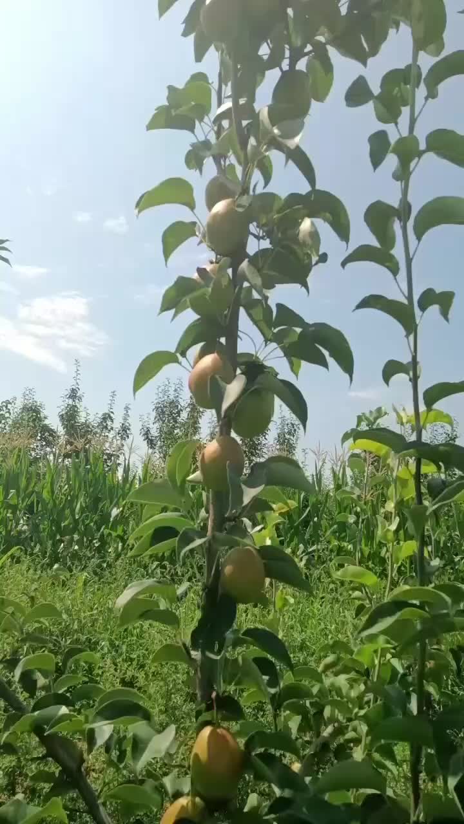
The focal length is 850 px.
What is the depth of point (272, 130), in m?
1.105
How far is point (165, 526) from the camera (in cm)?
120.2
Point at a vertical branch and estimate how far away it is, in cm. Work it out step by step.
Location: (419, 459)
Edge pixels: (413, 49), (413, 817)
Apparent size = 817 - 49 = 768 px
Physical size ~ 99.7 cm
Depth = focal length * physical size / apparent size = 850 * 99.7 / 768 = 110.3 cm
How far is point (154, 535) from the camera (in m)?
1.202
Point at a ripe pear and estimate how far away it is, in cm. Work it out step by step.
Location: (216, 765)
Edge pixels: (216, 727), (216, 801)
Apparent size = 801 - 727 = 74 px
Physical size ~ 9.1 cm
Depth = focal length * physical size / apparent size = 850 * 9.1 / 74 = 104.5 cm
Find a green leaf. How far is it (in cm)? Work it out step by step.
Location: (351, 777)
Edge pixels: (317, 781), (382, 776)
Apparent size = sqrt((382 - 317)**2 + (781 - 776)**2) = 65 px
Physical size ~ 7.9 cm
Depth = focal length * physical size / apparent size = 850 * 7.9 / 65 = 103.3 cm
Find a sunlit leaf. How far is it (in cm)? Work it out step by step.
Location: (167, 196)
Edge pixels: (136, 203), (193, 190)
Apparent size = sqrt((193 - 136)**2 + (203 - 190)**2) = 58 px
Physical size ~ 8.4 cm
Depth = focal length * physical size / apparent size = 850 * 8.4 / 58 = 123.1 cm
